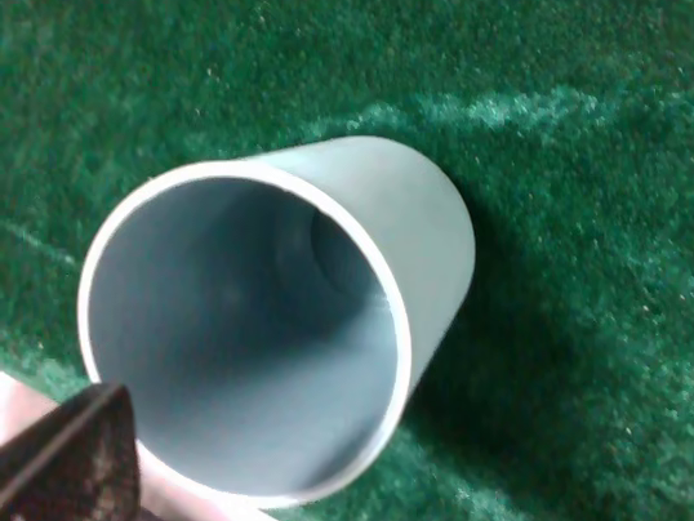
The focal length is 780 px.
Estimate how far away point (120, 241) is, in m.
0.163
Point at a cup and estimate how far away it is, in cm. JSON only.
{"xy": [259, 335], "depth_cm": 22.8}
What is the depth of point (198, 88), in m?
0.262
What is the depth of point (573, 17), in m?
0.229
